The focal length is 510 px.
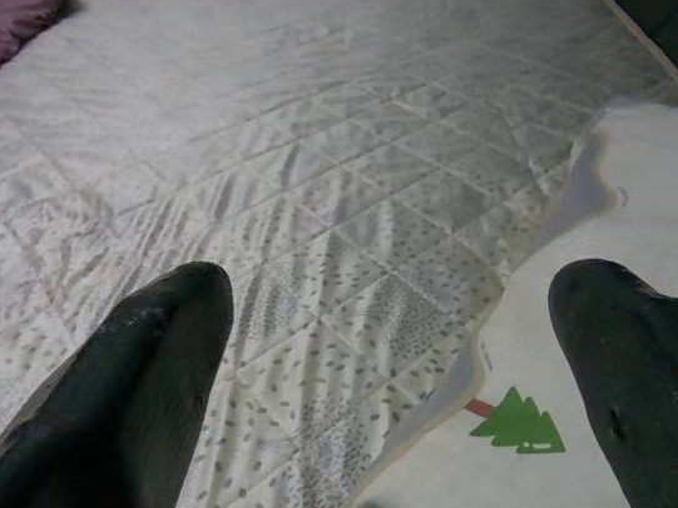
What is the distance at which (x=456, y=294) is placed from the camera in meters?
0.52

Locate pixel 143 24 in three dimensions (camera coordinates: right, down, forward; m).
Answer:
(-0.411, -0.484, 1.086)

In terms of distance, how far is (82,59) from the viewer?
0.98 m

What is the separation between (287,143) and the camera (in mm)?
737

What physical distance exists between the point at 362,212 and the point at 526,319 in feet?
1.02

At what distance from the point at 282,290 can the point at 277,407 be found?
0.13 metres

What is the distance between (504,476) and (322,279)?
0.31 m

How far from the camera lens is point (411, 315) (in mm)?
503

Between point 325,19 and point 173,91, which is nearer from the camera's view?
point 173,91

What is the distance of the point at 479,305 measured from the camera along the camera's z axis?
1.670 feet

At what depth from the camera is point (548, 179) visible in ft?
2.14

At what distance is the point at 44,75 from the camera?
93.2 cm

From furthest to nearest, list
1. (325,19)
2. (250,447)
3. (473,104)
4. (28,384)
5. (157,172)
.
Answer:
(325,19) → (473,104) → (157,172) → (28,384) → (250,447)

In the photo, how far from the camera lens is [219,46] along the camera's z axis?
0.99m

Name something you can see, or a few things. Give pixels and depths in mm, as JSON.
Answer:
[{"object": "small green tree motif", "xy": [518, 422], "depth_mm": 282}]

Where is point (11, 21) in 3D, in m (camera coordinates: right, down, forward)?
(-0.645, -0.460, 1.034)

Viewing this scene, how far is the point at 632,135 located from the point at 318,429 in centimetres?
41.4

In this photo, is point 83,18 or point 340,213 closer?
point 340,213
